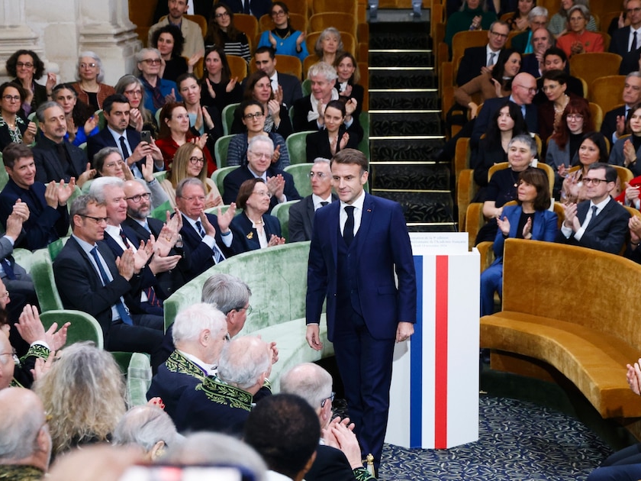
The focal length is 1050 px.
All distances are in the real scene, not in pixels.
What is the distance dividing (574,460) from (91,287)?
90.3 inches

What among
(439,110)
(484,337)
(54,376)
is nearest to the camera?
(54,376)

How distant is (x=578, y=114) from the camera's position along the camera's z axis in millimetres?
7179

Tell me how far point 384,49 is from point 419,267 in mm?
6643

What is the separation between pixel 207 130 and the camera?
25.4 ft

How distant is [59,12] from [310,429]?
6.72 metres

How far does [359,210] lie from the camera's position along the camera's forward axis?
4509mm

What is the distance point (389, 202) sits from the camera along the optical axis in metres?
4.48

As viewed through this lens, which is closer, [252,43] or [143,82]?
[143,82]

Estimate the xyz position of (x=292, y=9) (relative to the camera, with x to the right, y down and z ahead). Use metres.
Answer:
(-0.29, -2.37, 10.81)

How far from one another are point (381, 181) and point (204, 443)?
23.9 ft

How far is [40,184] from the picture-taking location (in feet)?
19.2

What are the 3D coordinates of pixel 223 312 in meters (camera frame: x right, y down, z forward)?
(-0.36, 0.27, 3.93)

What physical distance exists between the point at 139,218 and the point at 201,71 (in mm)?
3861

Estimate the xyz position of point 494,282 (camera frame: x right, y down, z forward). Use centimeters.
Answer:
(98, 23, 587)

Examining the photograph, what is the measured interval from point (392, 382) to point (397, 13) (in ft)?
26.7

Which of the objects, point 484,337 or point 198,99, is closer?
point 484,337

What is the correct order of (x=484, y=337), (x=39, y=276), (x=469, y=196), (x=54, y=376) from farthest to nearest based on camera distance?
(x=469, y=196) > (x=484, y=337) > (x=39, y=276) > (x=54, y=376)

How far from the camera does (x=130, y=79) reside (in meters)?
7.30

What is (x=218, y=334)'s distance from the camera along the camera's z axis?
352cm

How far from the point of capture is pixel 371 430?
14.8 ft

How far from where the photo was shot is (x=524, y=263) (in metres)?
5.54
